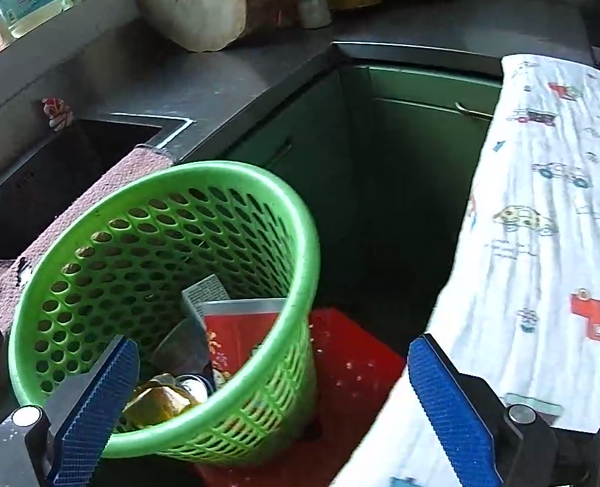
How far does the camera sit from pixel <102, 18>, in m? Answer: roughly 0.693 m
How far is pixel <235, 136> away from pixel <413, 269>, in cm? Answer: roughly 60.2 cm
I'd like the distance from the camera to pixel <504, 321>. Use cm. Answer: roughly 18.9 cm
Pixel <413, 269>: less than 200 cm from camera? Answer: yes
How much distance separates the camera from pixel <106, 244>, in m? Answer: roughly 0.357 m
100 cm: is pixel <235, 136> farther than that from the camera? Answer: no
